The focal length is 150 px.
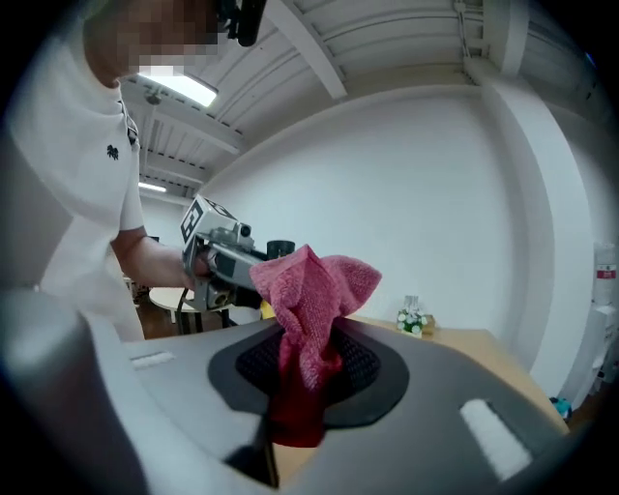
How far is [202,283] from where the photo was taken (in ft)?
0.54

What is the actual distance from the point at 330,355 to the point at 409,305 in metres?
0.93

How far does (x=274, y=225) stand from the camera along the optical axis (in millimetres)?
1475

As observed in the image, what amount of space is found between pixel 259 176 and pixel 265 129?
29.87 inches

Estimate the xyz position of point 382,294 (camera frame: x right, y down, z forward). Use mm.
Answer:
(473, 321, 888)

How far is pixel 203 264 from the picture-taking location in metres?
0.17

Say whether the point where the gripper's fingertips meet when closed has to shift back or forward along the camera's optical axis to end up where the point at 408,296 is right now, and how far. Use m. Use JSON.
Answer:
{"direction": "forward", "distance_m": 0.654}

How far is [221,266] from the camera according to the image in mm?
142

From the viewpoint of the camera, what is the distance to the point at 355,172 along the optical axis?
3.453ft

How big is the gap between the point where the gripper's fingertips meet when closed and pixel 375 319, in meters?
1.00

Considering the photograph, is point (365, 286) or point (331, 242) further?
point (331, 242)

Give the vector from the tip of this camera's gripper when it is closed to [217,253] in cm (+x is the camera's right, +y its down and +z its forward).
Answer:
(-9.8, -4.4, 4.1)

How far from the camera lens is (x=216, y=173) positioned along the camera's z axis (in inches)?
97.15

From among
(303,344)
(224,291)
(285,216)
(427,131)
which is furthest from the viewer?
(285,216)

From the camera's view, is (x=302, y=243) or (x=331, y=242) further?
(x=302, y=243)

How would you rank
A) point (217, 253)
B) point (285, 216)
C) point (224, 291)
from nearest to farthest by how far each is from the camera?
1. point (217, 253)
2. point (224, 291)
3. point (285, 216)

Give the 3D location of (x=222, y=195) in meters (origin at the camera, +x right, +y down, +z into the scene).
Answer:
(-1.524, -0.870, 2.242)

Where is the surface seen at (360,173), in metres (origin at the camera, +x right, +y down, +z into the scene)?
(0.380, -0.559, 1.031)

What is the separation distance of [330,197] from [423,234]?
2.400 ft

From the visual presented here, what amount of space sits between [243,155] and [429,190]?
237.4 cm

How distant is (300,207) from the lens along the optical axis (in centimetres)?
131.1

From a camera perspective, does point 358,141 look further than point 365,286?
Yes

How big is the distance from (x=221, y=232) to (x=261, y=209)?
5.117ft

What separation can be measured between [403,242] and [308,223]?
75.7cm

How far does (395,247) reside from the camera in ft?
2.87

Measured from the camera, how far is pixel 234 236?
198mm

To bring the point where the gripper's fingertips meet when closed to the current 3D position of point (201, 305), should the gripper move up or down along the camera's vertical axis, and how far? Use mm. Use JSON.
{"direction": "down", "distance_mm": 29}
